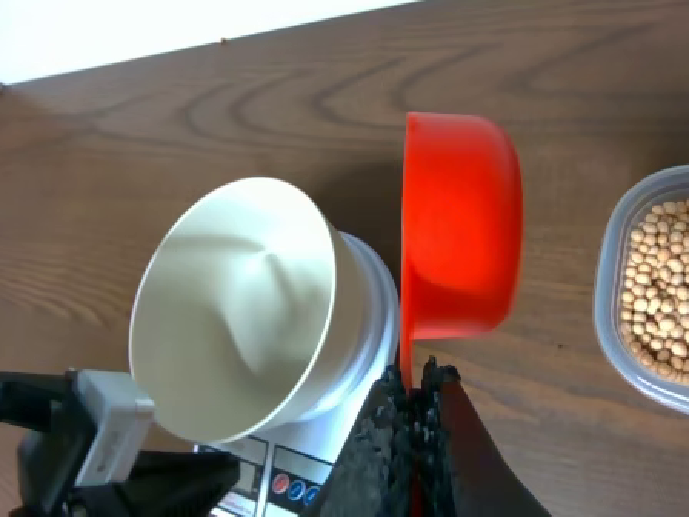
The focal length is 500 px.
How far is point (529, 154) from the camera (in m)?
0.366
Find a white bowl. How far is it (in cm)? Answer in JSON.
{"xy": [249, 296], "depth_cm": 38.2}
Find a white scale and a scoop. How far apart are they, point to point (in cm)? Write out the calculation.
White scale: pixel (288, 456), depth ~ 34.6 cm
Scoop: pixel (462, 179), depth ~ 9.6 cm
Offset in the image plane ~ 18.7 cm
Depth offset = 34.6 - 9.6 = 25.0 cm
Straight-line distance = sqrt(offset in the image plane**2 + depth offset**2) = sqrt(18.7**2 + 25.0**2) = 31.2 cm
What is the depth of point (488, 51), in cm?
41.4
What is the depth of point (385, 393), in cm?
9.0
